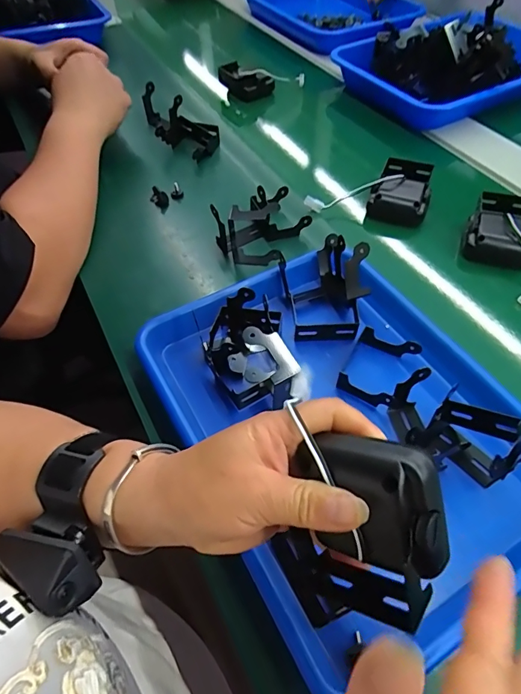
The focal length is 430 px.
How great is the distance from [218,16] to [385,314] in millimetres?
1148

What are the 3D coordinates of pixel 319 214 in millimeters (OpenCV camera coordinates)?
(76, -169, 550)

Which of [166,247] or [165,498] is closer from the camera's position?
[165,498]

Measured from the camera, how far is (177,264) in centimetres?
49.6

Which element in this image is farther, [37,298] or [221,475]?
[37,298]

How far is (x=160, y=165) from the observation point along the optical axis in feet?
2.06

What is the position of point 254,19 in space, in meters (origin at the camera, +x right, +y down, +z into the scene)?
(-0.015, -0.783, 1.030)

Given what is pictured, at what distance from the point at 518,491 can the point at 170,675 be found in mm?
292

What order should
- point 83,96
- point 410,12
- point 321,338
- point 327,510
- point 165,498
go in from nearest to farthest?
point 327,510 < point 165,498 < point 321,338 < point 83,96 < point 410,12

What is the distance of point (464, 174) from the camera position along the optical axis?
2.056ft

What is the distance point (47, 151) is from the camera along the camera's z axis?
50.0 cm

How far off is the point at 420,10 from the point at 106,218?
0.79 m

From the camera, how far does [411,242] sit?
1.740ft

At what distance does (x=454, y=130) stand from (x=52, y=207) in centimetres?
59.5

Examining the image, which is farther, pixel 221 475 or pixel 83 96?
pixel 83 96

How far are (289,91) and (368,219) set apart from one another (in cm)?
35.5

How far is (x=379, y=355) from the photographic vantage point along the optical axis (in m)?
0.41

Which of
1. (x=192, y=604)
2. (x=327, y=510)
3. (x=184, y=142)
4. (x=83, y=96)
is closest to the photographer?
(x=327, y=510)

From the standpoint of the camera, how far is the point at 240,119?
78.3 centimetres

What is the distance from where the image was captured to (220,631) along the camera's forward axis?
0.46 metres

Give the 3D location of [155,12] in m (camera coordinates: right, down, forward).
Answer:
(-0.274, -0.873, 1.125)

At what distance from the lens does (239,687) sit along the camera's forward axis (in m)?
0.43

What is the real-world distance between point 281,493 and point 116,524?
0.319 ft
